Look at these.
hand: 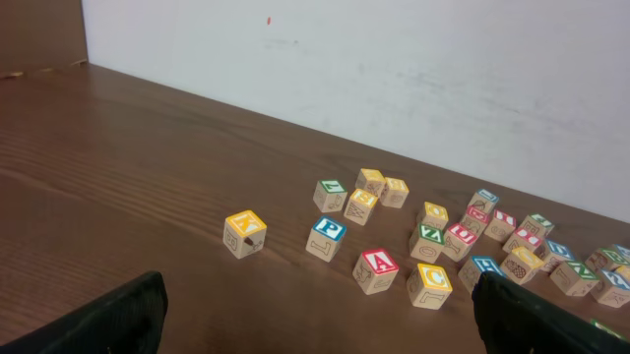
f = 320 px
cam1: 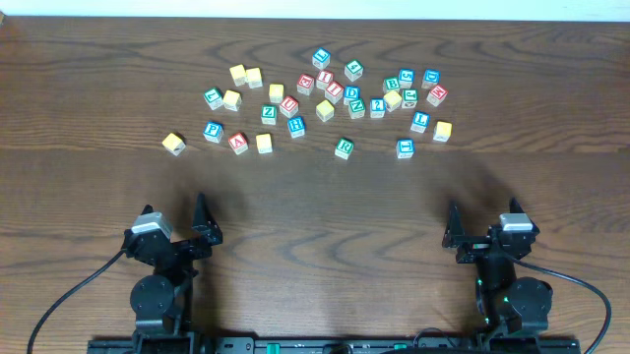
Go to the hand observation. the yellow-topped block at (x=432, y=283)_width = 45 mm.
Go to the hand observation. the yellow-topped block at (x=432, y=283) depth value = 304 mm.
